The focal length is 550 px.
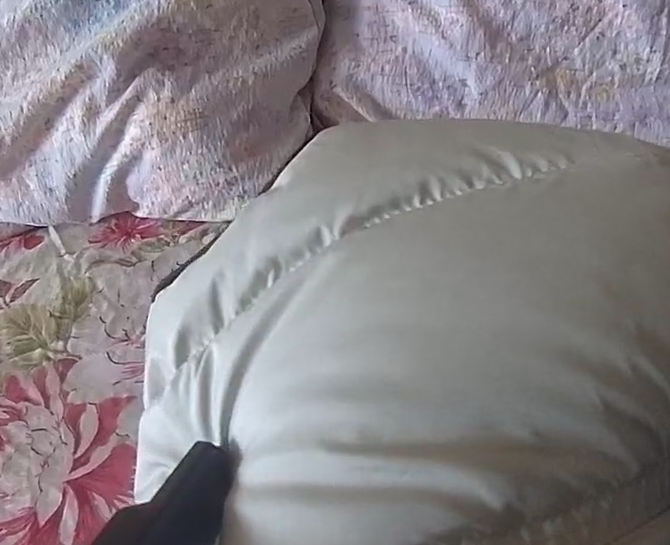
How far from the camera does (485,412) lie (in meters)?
0.088

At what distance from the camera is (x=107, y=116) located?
0.305 metres

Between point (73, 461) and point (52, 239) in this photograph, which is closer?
point (73, 461)

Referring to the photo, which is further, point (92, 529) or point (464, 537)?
point (92, 529)

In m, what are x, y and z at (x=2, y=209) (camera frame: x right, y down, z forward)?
(-0.237, -0.045, 0.333)

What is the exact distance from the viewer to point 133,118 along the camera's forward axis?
12.02 inches

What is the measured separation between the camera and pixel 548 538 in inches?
3.12

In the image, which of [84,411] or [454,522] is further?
[84,411]

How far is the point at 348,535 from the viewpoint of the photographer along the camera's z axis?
84 millimetres

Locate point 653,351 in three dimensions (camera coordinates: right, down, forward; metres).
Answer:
(0.061, 0.015, 0.092)

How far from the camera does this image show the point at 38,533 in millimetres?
181

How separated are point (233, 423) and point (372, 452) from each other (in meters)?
0.037

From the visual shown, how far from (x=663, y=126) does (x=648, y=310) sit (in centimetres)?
29.3

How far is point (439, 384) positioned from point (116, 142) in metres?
0.285

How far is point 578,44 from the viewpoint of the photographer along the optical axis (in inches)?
12.24

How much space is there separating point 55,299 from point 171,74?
14.4cm

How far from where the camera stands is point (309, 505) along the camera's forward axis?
3.59 inches

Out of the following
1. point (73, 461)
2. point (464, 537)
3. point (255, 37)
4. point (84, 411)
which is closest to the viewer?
point (464, 537)

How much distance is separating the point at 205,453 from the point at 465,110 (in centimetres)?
28.4

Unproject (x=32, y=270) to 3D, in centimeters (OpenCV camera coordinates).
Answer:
(-19.7, -0.4, 31.6)

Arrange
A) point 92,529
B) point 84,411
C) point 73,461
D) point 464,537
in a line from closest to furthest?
1. point 464,537
2. point 92,529
3. point 73,461
4. point 84,411

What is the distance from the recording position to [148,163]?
31.6 centimetres

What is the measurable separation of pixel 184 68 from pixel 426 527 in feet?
0.982
